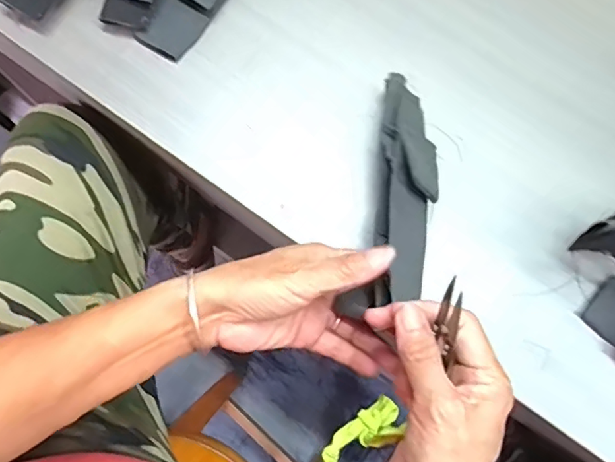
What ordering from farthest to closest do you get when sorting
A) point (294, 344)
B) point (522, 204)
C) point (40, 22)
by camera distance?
point (522, 204)
point (40, 22)
point (294, 344)

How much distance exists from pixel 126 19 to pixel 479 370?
0.376 m

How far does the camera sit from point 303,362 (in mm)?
1083

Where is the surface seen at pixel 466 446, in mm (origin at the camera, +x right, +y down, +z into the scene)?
(80, 108, 263)

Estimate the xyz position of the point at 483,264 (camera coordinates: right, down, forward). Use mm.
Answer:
(168, 32, 500)

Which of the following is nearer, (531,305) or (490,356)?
(490,356)

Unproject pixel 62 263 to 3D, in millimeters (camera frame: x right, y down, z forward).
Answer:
(-204, 27, 436)

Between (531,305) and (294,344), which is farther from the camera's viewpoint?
(531,305)

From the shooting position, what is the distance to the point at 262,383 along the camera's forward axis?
1092 mm

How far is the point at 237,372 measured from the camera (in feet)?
3.594

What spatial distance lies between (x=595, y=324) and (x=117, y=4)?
44.8 centimetres

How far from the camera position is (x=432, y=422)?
265 millimetres

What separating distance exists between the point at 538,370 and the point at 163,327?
0.340 metres

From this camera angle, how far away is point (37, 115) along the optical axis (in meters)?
0.463

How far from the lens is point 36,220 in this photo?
0.436 m

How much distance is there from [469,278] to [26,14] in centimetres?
45.7

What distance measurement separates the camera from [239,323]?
326mm

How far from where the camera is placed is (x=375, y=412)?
1.243 feet

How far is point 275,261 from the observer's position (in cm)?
32.7

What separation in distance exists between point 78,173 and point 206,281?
0.676 feet

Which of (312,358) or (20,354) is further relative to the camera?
(312,358)

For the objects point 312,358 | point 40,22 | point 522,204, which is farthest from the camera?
point 312,358

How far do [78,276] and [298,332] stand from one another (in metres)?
0.205
